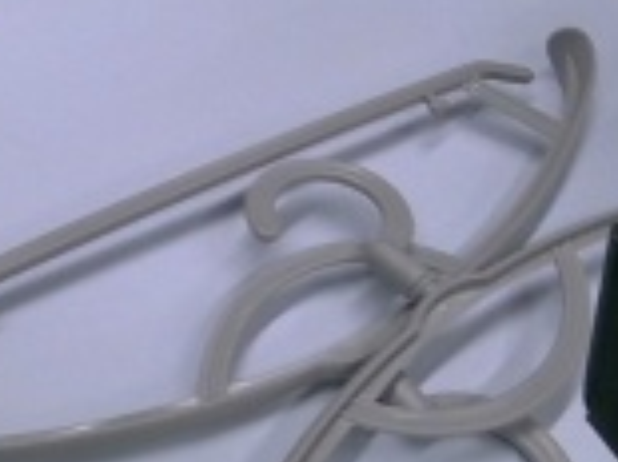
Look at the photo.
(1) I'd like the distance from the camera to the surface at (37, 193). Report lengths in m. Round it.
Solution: 0.36 m.
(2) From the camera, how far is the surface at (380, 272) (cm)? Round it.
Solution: 33 cm.
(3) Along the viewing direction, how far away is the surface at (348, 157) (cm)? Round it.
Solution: 40 cm.
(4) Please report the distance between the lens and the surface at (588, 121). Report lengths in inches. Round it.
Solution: 17 in.
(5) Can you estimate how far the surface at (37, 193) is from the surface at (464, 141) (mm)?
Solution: 197 mm.
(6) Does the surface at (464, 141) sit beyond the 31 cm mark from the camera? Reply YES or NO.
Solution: YES.
